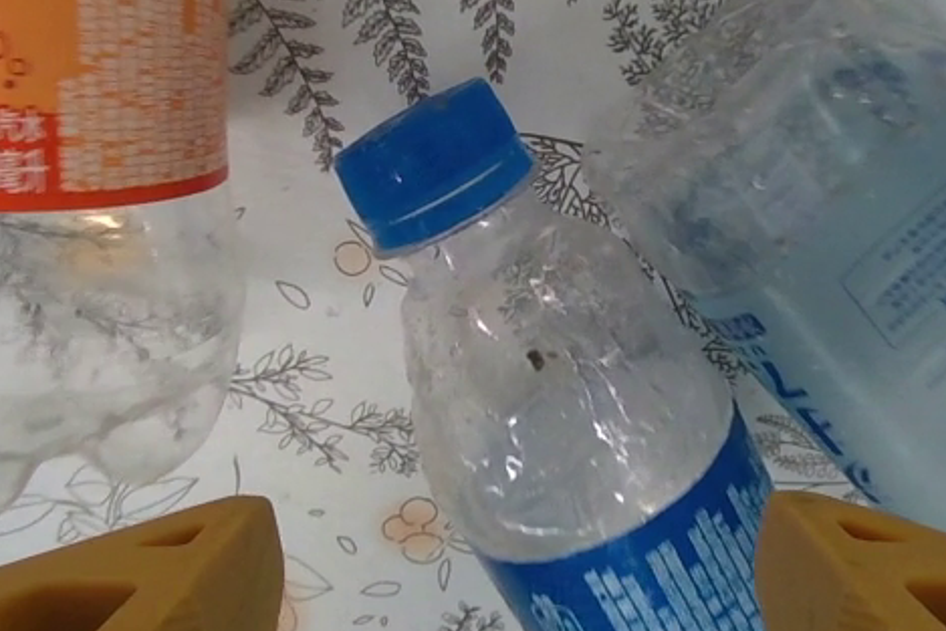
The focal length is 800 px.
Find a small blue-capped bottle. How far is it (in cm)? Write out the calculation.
Pixel: (553, 430)
Edge pixels: (445, 509), (698, 350)
Span in pixels = √((698 - 445)² + (509 - 350)²) = 299 px
Real span ≈ 5.0 cm
Depth = focal length × real span / span in pixels = 800 × 5.0 / 299 = 13.4 cm
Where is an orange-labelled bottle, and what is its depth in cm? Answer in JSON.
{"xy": [51, 65], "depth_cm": 9.4}
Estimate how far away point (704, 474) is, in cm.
12.8
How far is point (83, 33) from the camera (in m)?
0.095
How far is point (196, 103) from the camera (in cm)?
11.2
